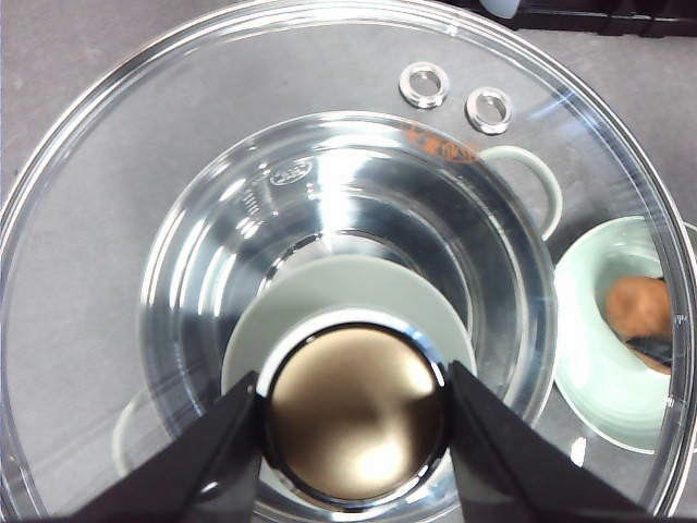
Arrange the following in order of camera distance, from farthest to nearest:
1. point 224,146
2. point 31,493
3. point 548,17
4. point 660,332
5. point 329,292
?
point 548,17, point 224,146, point 660,332, point 31,493, point 329,292

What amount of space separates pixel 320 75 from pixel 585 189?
266 mm

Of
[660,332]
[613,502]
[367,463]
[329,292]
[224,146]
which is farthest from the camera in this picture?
[224,146]

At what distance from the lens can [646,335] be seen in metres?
0.40

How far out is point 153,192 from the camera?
42.0 centimetres

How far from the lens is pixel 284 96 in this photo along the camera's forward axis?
446 mm

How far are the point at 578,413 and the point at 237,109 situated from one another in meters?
0.39

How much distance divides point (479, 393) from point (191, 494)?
5.0 centimetres

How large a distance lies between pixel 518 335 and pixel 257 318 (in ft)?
0.75

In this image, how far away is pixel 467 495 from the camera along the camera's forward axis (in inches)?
2.85

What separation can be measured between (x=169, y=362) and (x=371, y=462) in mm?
222

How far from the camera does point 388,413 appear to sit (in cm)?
9.0

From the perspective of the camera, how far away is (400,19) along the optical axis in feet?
0.57

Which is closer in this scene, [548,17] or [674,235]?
[674,235]

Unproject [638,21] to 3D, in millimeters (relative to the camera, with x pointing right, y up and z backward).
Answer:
(265, 230, -475)

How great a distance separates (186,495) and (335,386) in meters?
0.03

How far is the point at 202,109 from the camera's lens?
1.437 feet

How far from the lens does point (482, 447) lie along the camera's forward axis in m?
0.08

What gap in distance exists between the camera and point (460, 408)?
0.09 metres

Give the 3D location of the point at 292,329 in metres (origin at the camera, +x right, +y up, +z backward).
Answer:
(-0.013, -0.013, -0.094)

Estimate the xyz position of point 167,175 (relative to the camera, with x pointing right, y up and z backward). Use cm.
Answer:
(-16.7, 7.2, -42.4)

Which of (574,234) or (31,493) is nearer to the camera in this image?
(31,493)

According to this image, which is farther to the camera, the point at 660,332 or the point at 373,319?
the point at 660,332
